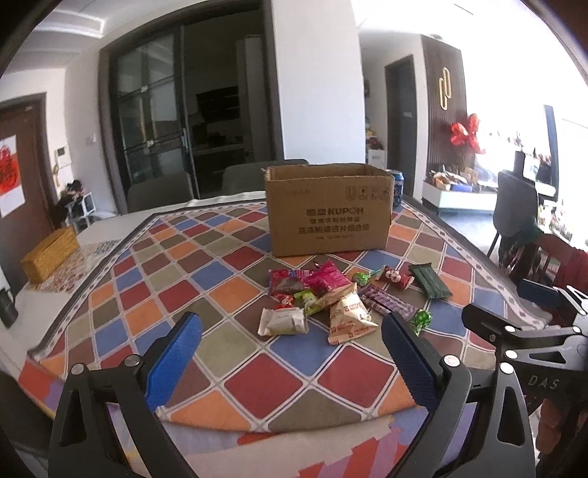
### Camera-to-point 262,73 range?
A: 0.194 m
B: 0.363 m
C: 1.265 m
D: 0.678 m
C

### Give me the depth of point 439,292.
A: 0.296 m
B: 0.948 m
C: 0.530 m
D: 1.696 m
A

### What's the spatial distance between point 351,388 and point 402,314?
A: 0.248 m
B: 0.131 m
B

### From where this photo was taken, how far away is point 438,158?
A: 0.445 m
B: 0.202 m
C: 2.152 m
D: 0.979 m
C

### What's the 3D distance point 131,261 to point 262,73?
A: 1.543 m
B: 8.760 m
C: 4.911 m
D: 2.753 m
A

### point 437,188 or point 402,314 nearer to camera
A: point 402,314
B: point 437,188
A

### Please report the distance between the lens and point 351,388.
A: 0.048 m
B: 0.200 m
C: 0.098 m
B

